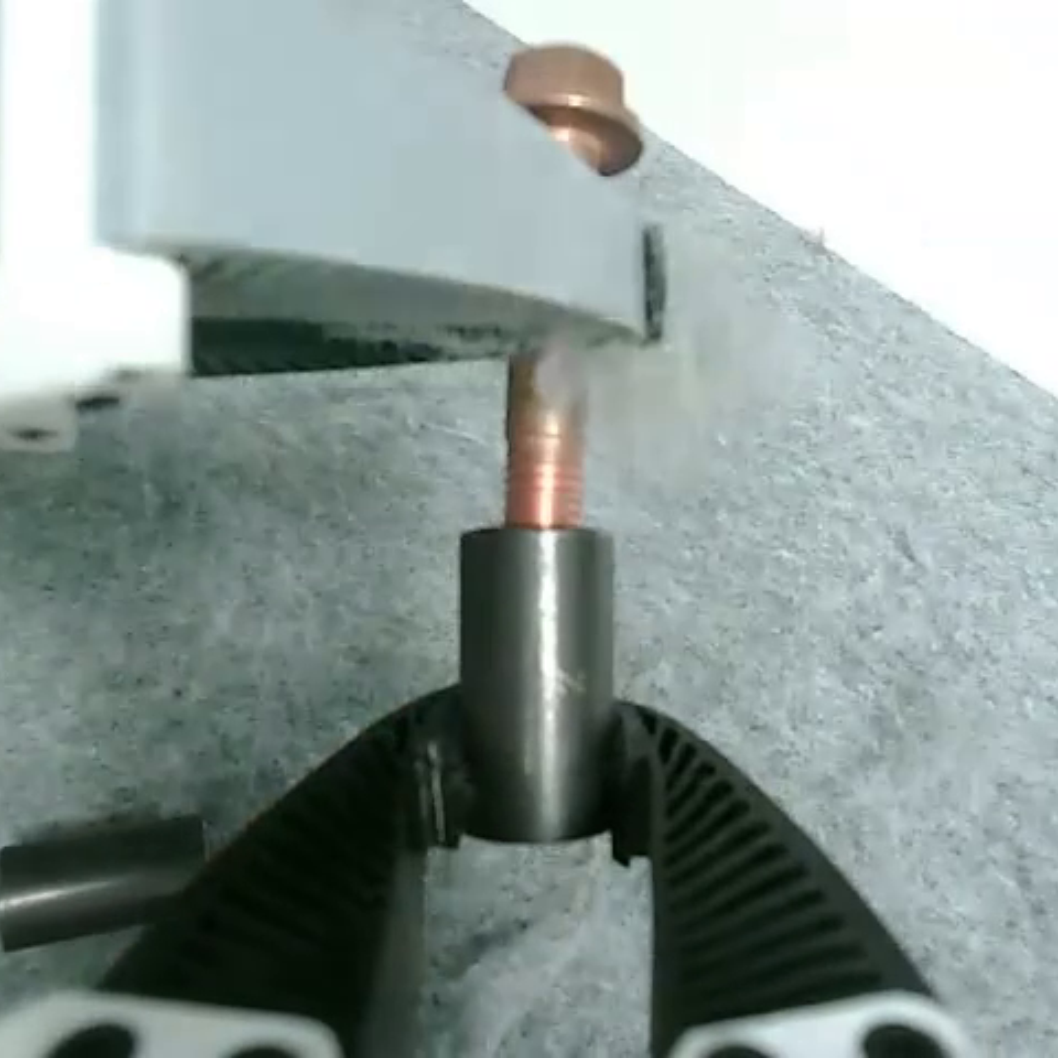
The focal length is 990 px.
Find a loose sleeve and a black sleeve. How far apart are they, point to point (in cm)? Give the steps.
Loose sleeve: at (95, 880), depth ≈ 17.1 cm
Black sleeve: at (536, 629), depth ≈ 11.2 cm
Difference across the image ≈ 9.3 cm
Depth difference = 17.1 − 11.2 = 5.9 cm
Straight-line distance = √(difference across the image² + depth difference²) = √(9.3² + 5.9²) = 11.0 cm
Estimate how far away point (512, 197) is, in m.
0.08
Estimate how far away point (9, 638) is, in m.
0.21
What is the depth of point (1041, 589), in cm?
33.4
